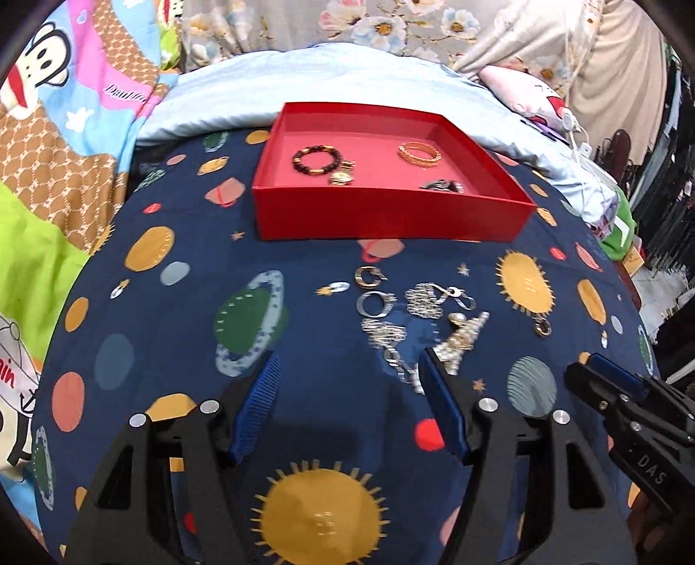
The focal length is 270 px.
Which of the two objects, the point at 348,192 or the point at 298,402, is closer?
the point at 298,402

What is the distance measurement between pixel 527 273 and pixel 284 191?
0.22m

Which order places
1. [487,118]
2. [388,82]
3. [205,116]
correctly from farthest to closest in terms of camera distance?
[388,82] → [487,118] → [205,116]

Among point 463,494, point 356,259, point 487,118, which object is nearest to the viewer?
point 463,494

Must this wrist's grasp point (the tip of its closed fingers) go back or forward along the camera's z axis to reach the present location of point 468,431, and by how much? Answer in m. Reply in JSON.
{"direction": "back", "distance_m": 0.065}

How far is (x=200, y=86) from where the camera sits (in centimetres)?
43.5

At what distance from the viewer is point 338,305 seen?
0.568 feet

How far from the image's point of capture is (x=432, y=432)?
0.419ft

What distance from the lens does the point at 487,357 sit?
0.16 meters

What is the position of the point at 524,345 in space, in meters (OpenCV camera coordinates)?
(0.133, 0.047, 0.165)

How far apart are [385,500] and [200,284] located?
18.0cm

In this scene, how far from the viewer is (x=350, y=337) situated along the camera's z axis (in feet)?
0.53

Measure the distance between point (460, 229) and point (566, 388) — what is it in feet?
0.53

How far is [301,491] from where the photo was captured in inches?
4.05

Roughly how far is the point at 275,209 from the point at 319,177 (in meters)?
0.11

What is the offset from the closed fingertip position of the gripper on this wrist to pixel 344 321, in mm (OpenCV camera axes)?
(-2, -10, 36)

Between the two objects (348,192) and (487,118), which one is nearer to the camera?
(348,192)

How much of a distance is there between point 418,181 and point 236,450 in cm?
29.6

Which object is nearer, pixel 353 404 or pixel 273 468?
pixel 273 468

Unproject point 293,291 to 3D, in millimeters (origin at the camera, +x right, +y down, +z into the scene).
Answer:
(-36, 6, 176)

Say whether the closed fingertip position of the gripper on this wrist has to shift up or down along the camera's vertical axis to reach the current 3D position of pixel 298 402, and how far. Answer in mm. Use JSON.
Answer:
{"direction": "down", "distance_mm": 30}

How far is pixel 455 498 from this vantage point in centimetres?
10.2

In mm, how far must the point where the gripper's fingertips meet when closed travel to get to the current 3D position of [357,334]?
32

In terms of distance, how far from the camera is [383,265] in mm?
194

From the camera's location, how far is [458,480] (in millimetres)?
109

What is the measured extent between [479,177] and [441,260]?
0.15m

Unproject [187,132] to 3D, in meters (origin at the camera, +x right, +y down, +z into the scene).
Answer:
(-0.241, -0.226, 0.304)
